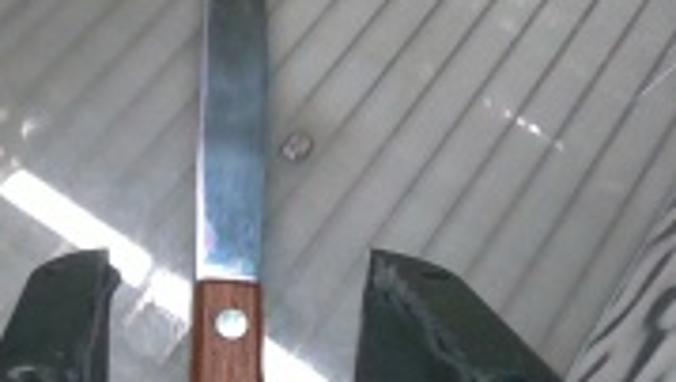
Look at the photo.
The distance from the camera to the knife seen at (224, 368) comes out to 16 centimetres.
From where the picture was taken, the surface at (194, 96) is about 19 centimetres away.
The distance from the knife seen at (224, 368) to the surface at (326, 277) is 3 centimetres.
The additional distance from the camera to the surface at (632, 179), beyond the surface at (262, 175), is 3 centimetres.
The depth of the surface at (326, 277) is 18 centimetres.
